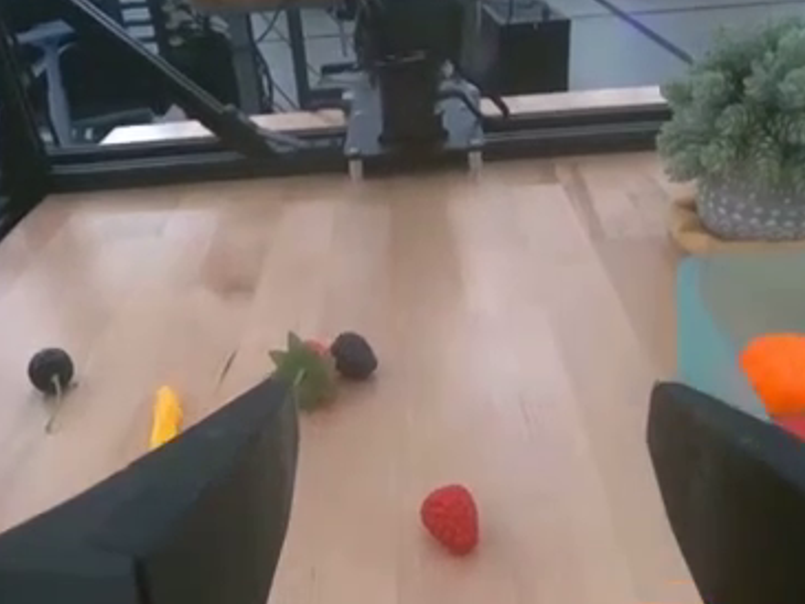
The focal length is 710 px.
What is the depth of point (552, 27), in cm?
245.3
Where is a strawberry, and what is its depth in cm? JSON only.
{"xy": [448, 505], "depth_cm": 29.8}
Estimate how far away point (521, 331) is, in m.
0.432
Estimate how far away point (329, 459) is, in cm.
35.1
